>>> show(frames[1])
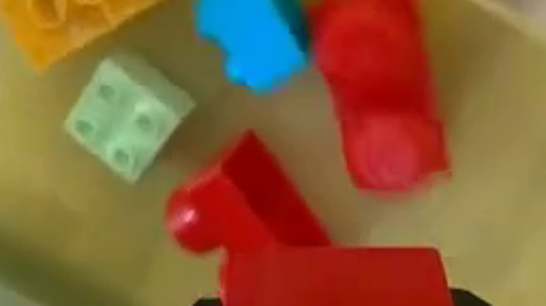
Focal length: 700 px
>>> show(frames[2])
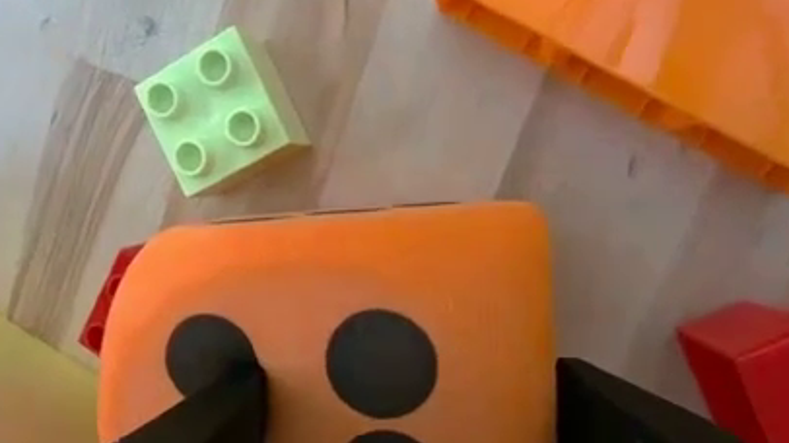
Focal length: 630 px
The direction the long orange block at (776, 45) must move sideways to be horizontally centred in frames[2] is left.
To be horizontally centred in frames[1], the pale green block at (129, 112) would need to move right.
